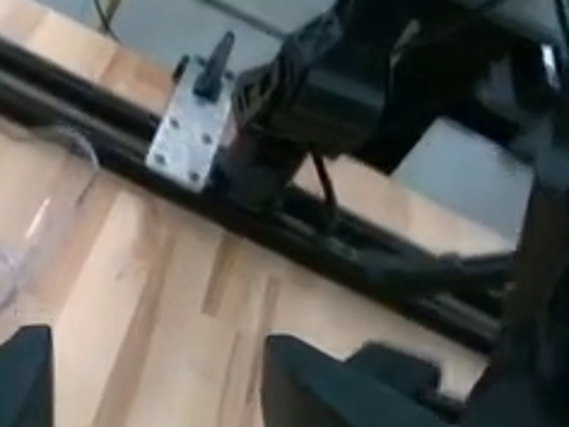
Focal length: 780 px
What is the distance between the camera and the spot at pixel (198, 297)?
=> 56.2 centimetres.
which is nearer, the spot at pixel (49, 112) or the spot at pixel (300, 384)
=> The spot at pixel (300, 384).
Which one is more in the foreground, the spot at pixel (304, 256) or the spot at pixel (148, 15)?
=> The spot at pixel (304, 256).
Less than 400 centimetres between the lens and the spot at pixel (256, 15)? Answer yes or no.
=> Yes.
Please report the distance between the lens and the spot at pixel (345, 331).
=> 61.8 centimetres.
